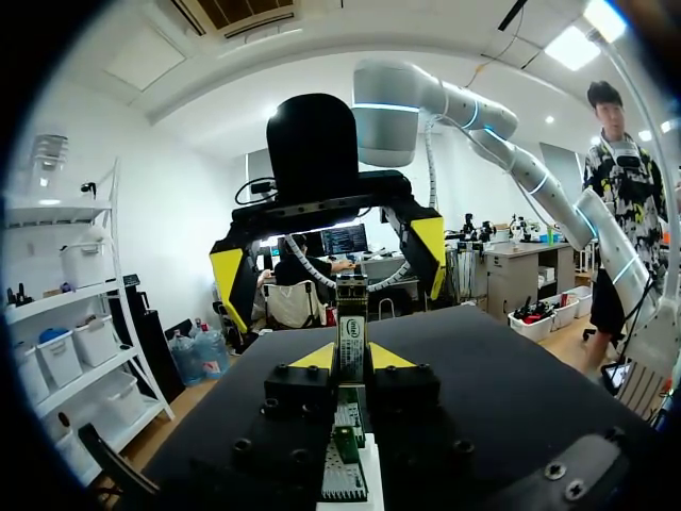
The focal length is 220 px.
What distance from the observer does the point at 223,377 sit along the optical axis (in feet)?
1.29

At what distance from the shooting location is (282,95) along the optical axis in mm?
1703

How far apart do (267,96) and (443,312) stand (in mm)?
2322

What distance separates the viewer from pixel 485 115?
328mm

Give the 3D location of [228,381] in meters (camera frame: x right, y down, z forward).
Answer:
(-0.264, 0.260, 0.376)

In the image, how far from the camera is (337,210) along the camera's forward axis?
165mm

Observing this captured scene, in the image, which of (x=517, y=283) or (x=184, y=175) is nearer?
(x=517, y=283)

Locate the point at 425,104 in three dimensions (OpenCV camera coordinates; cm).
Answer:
(11.2, -23.7, 26.8)

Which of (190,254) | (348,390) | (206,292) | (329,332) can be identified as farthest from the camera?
(206,292)

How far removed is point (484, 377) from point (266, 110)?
269.2cm

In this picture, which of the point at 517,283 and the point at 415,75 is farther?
the point at 517,283

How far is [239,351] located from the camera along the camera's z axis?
6.760 ft

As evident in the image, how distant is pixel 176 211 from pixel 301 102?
8.752 ft

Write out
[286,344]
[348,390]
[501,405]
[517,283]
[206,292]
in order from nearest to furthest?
[348,390]
[501,405]
[286,344]
[517,283]
[206,292]

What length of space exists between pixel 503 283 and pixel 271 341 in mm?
1877

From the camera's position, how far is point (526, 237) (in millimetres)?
2272

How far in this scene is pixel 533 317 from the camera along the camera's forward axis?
132.5 centimetres

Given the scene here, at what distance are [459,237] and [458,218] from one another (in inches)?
26.40

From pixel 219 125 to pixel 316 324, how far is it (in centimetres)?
241.1

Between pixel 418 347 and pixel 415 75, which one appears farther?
pixel 418 347

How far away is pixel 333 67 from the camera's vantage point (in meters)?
1.41

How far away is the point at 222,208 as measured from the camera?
2896mm

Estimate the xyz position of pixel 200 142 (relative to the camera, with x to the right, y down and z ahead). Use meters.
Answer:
(-1.901, -1.492, 2.060)
